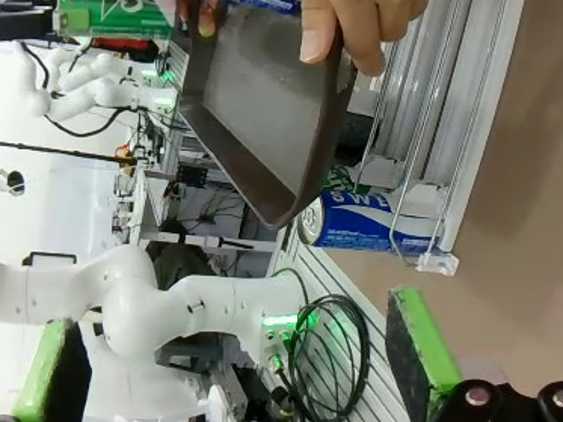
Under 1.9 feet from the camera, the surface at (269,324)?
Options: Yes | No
No
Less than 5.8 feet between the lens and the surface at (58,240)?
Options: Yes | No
No
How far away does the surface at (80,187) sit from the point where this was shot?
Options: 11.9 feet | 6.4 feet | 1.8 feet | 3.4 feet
11.9 feet
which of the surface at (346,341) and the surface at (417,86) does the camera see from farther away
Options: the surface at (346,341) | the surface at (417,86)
the surface at (346,341)
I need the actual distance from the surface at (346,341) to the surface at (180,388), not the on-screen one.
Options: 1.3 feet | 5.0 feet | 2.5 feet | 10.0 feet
10.0 feet
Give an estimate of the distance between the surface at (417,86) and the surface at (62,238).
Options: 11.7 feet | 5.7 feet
11.7 feet
